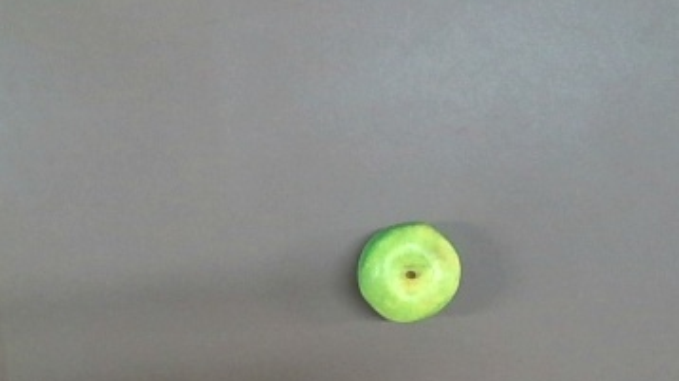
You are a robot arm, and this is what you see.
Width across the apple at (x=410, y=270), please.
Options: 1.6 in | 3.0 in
3.0 in
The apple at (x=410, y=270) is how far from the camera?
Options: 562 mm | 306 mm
562 mm
